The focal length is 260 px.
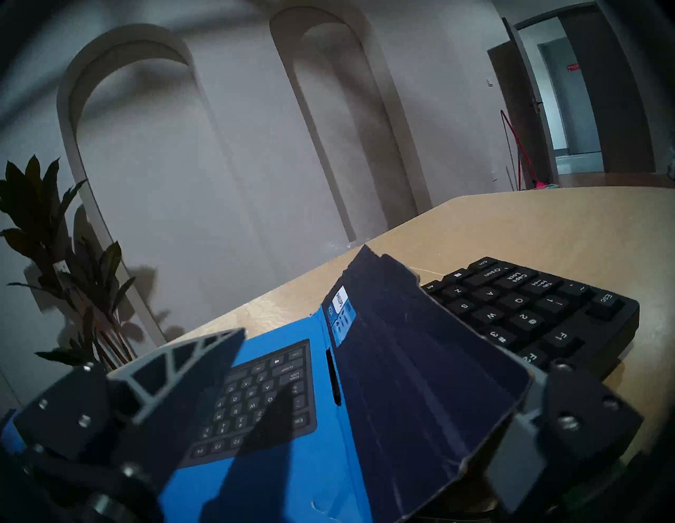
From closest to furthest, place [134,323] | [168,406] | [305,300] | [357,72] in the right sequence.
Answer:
[168,406]
[305,300]
[134,323]
[357,72]

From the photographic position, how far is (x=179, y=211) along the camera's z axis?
1421mm

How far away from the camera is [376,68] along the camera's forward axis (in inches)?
70.97

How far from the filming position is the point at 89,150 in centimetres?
115.8

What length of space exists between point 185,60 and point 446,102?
1.945m

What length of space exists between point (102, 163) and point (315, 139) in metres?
1.318

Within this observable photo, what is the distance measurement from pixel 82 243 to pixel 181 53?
1.214 metres

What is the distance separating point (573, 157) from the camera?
328.9cm

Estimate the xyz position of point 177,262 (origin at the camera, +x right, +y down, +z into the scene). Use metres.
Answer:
(-0.914, 0.017, 1.445)

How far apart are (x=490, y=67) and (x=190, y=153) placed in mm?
3300

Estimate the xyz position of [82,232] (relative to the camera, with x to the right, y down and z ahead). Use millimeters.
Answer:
(-1238, -137, 1060)

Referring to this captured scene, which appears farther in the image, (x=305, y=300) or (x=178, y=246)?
(x=178, y=246)

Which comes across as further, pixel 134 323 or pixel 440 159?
pixel 440 159

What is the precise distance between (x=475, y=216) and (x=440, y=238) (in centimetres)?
8.8

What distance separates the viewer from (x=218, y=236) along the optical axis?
60.11 inches

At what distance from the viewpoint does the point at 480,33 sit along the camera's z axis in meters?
2.429

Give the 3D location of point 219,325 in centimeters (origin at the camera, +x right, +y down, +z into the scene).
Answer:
(-15.7, 9.1, 34.5)

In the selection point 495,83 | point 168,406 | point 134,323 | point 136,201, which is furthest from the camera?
point 495,83

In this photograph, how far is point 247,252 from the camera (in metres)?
1.610

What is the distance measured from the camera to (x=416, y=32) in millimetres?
1790

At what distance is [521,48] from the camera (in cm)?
229.3

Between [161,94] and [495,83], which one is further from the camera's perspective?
[495,83]

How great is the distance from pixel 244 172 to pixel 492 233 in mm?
1365
